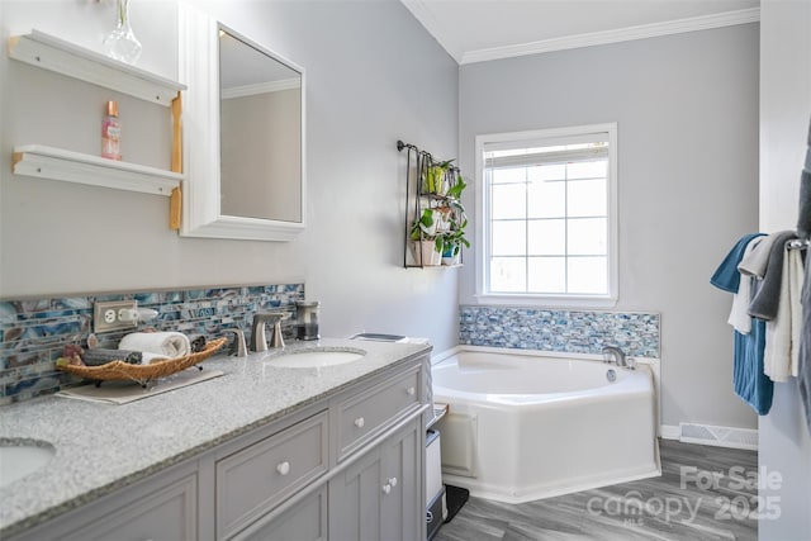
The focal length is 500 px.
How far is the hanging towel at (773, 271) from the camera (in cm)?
157.1
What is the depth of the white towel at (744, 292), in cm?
194.0
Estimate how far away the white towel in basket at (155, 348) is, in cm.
125.3
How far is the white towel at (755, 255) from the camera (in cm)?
164.0
